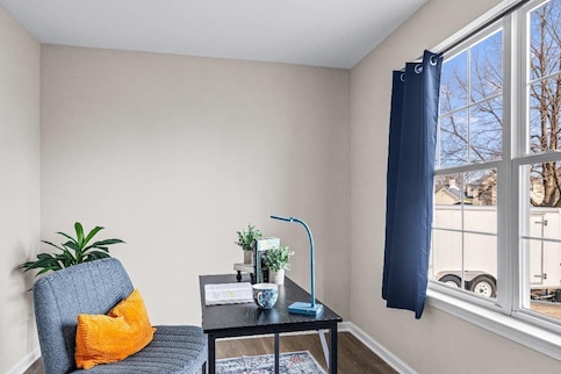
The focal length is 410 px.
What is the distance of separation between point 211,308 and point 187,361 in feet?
1.00

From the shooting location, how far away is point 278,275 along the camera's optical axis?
90.6 inches

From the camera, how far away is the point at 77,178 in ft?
11.4

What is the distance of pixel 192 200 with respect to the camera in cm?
369

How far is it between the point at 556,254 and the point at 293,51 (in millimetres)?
2601

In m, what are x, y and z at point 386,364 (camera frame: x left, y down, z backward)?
(-0.81, 1.37, -3.09)

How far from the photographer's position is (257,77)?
3.89m

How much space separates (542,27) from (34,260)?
3.76m

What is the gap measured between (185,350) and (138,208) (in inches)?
70.6

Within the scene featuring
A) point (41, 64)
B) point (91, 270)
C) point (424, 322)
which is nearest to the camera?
point (91, 270)

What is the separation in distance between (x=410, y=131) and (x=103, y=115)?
254 centimetres

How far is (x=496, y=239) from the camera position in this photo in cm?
227

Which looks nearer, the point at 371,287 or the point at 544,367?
the point at 544,367

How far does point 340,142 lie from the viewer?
160 inches

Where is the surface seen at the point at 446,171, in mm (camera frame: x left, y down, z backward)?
(-1112, -103, -2748)

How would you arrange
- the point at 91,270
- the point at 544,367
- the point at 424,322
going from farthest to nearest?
1. the point at 424,322
2. the point at 91,270
3. the point at 544,367

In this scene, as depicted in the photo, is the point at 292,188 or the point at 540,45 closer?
the point at 540,45

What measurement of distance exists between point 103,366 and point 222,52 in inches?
108

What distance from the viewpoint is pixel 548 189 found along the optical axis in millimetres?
2005

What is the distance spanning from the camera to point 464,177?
2608mm

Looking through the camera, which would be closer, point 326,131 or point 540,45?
point 540,45

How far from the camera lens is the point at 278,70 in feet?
12.9

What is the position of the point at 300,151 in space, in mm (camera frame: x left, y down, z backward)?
(-189, -339, -3954)
